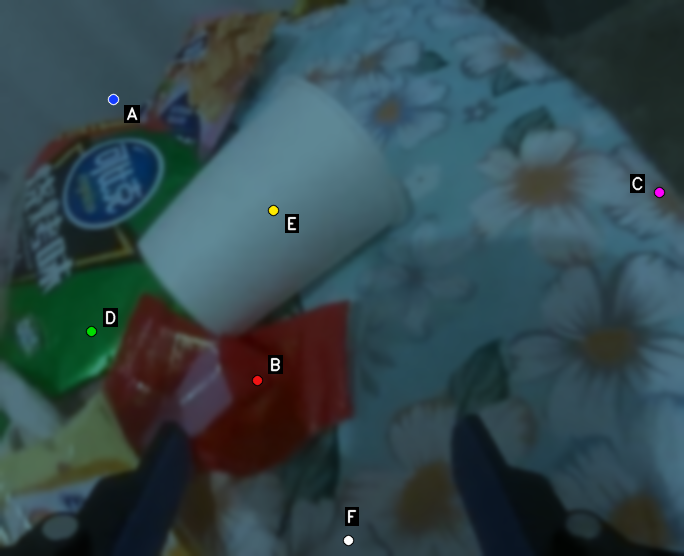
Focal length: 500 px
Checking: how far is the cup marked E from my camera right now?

approx. 6.2 in

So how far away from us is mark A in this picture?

approx. 42.6 in

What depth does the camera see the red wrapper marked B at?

approx. 6.7 in

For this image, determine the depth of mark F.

approx. 5.5 in

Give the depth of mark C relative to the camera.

approx. 6.2 in

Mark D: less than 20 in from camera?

yes

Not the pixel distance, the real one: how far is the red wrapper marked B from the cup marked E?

approx. 2.3 in

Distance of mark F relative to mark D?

approx. 5.6 in

